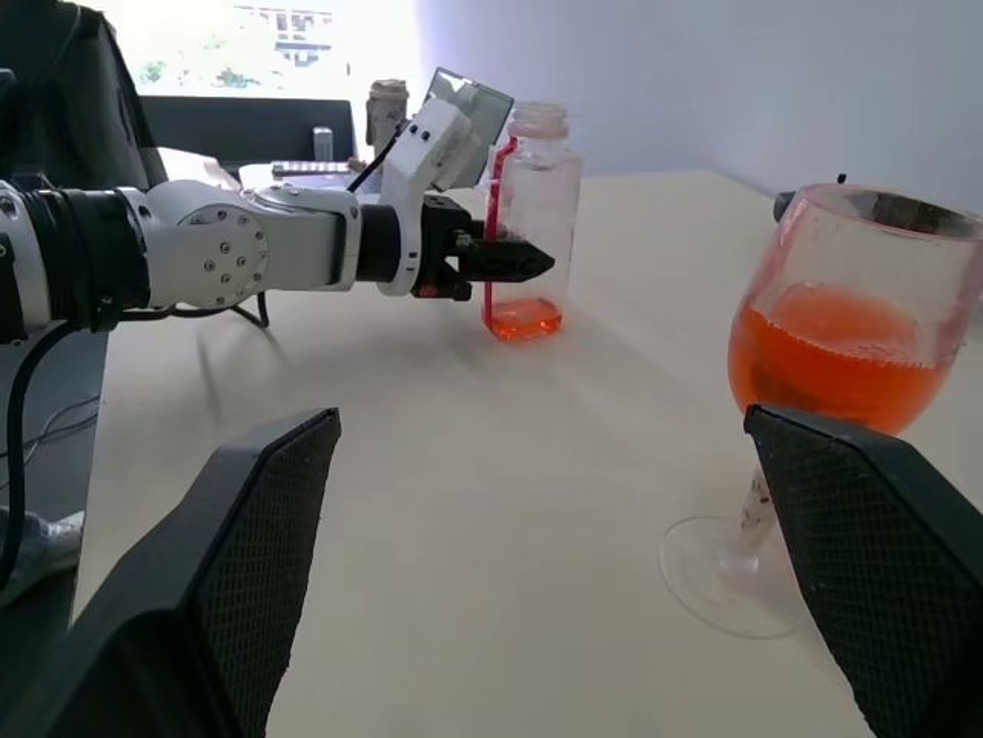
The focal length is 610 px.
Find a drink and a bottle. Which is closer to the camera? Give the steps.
Drink: at (831, 352), depth ≈ 18.3 cm
Bottle: at (533, 183), depth ≈ 39.2 cm
Comparison: 18.3 < 39.2
Closer: drink
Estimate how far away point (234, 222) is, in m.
0.318
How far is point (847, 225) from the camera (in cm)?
17.3
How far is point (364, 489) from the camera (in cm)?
31.1
